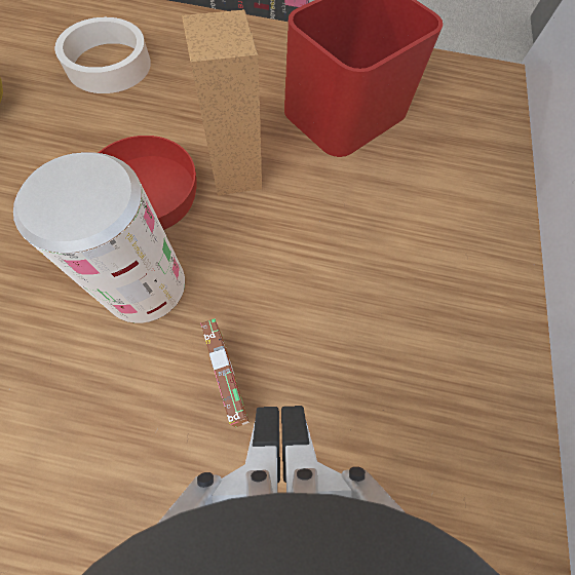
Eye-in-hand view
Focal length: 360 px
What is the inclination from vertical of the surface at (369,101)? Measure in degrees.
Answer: 0 deg.
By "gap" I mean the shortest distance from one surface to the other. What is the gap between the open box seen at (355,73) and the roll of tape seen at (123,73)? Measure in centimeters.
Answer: 16.1 centimetres.
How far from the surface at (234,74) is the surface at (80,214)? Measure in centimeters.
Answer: 13.5 centimetres.
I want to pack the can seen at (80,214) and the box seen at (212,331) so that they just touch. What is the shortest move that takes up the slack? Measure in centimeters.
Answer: 4.0 centimetres.
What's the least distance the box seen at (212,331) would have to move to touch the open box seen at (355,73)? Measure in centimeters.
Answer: 21.5 centimetres.
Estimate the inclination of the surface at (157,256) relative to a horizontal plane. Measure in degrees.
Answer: 90 deg.
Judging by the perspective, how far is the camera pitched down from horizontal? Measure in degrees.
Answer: 66 deg.
